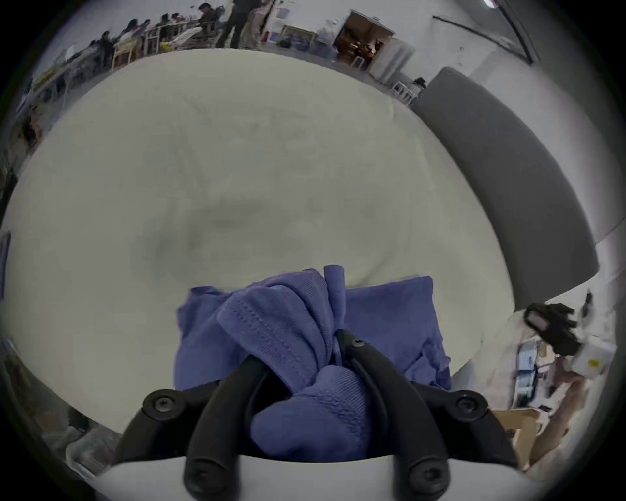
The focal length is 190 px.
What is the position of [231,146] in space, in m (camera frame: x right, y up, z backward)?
(-0.139, 0.177, -0.262)

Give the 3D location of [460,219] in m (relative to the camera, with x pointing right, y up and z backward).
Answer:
(0.471, 0.102, -0.466)

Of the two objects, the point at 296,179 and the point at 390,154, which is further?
the point at 390,154

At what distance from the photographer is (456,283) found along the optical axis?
1.081 ft

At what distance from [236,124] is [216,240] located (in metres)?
0.252

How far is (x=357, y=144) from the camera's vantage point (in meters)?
0.395

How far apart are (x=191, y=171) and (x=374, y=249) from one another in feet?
0.990

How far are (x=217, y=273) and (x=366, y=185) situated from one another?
0.299 meters

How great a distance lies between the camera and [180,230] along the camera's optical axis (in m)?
0.187

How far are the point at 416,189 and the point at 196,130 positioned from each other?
1.678 ft

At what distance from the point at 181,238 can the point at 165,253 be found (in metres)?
0.027

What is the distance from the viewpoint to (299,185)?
0.275 m

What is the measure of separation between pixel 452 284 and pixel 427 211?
0.595 feet

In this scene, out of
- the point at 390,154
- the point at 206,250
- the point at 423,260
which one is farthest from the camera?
the point at 390,154

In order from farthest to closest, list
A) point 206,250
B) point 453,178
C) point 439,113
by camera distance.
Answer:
point 439,113 → point 453,178 → point 206,250

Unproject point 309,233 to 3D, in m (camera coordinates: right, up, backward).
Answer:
(-0.005, 0.024, -0.248)

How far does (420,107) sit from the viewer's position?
0.911 metres

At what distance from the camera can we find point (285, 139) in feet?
1.023

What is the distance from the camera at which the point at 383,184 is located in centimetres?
35.9

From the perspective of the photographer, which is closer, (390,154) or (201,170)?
(201,170)

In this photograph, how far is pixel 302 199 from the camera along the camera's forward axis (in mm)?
266

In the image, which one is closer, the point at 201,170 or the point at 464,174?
the point at 201,170

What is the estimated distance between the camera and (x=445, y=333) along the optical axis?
26.6 centimetres
